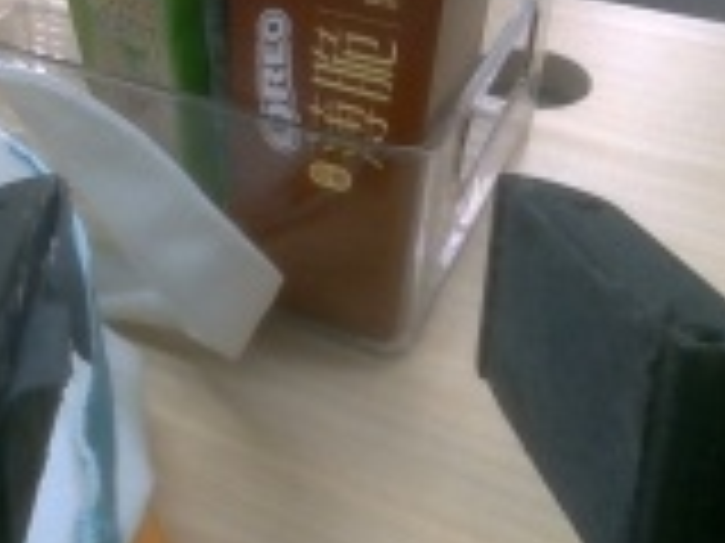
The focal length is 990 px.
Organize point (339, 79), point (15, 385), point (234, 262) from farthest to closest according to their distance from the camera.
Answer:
point (339, 79), point (234, 262), point (15, 385)

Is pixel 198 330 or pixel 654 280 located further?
pixel 198 330

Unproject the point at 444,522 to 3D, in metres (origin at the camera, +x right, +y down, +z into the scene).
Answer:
(0.020, 0.064, 0.270)

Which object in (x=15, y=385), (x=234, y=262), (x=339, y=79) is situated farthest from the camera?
(x=339, y=79)

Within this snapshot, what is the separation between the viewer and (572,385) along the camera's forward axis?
0.298 feet

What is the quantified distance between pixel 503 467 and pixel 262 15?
0.138 meters

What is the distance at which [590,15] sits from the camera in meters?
0.477

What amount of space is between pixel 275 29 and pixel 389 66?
30mm

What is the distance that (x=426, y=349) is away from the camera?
1.028ft

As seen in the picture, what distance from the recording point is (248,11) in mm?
244

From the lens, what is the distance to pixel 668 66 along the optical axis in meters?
0.448

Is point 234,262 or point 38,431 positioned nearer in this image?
point 38,431

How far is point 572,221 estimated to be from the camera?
0.095 meters

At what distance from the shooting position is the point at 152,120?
278 mm

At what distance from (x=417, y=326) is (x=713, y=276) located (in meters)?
0.106

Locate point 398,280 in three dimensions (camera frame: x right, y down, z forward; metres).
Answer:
(0.009, 0.002, 0.285)

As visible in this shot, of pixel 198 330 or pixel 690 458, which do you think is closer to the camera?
pixel 690 458

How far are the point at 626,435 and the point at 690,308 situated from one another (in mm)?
11

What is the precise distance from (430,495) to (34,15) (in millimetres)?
314

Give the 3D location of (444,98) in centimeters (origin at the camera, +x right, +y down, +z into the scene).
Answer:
(2.0, -4.5, 26.0)

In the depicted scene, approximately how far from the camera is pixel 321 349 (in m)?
0.310

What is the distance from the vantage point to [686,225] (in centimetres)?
36.8

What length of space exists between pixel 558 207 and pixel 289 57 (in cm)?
16.2
